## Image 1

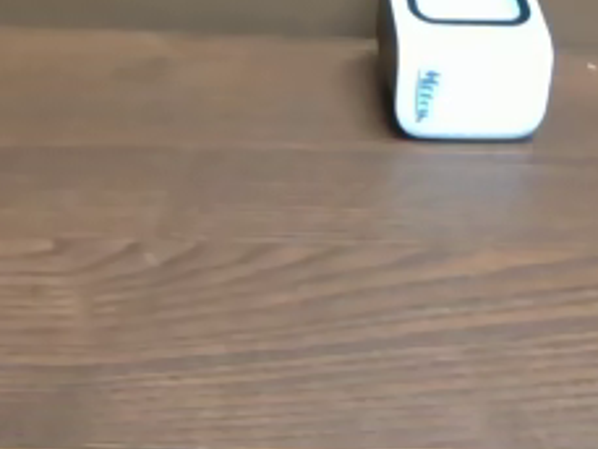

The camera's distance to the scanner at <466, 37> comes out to 47cm.
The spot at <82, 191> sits 43cm from the camera.
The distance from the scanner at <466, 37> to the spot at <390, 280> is 16cm.
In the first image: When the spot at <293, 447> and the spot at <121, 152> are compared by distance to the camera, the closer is the spot at <293, 447>.
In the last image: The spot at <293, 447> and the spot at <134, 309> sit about 10cm from each other.
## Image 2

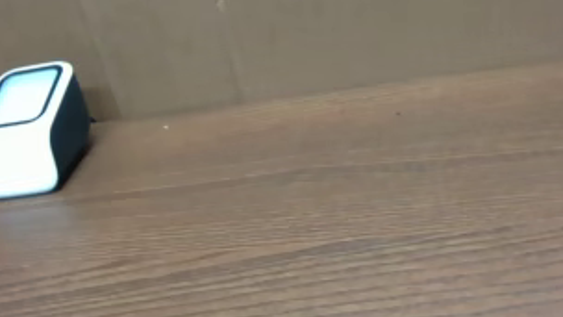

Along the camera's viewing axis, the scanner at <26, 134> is 55cm out.
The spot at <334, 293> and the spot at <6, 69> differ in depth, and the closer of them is the spot at <334, 293>.
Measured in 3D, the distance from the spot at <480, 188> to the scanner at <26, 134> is 39cm.
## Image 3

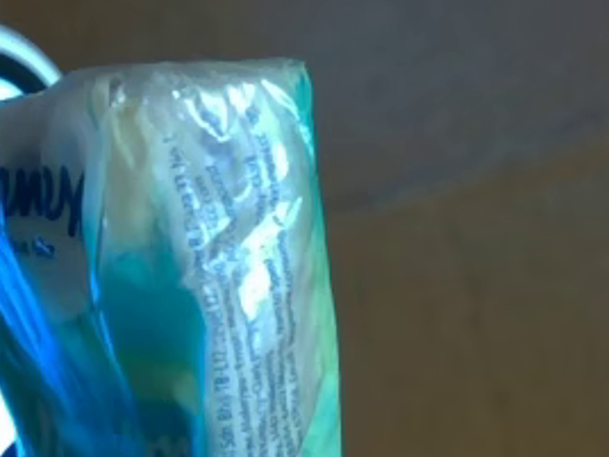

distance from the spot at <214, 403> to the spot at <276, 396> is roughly 1cm
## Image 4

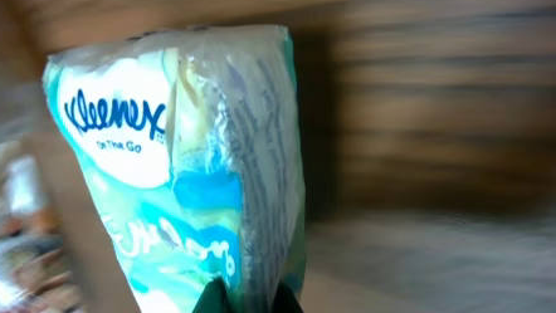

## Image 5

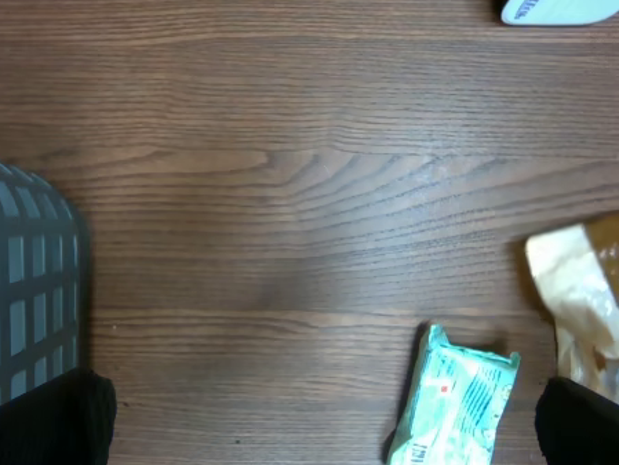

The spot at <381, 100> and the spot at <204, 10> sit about 15cm from each other.
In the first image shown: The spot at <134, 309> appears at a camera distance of 36cm.
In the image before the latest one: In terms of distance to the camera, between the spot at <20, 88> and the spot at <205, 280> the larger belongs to the spot at <20, 88>.
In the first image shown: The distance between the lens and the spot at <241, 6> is 61cm.
